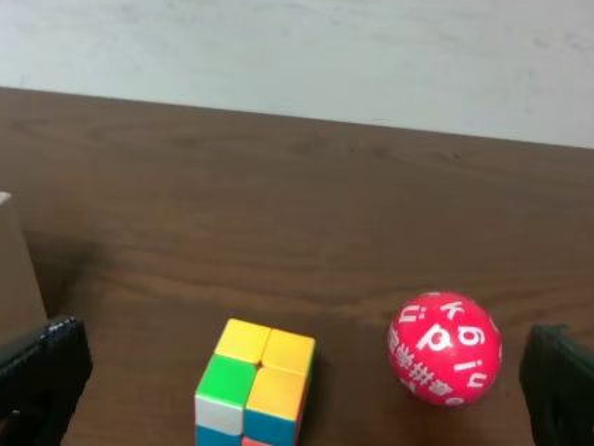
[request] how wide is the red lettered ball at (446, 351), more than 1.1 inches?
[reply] Yes
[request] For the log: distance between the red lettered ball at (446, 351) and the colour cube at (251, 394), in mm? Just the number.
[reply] 104
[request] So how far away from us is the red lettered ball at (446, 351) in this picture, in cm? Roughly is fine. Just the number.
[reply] 24
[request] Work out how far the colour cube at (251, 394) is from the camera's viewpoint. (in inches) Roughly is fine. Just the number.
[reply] 8
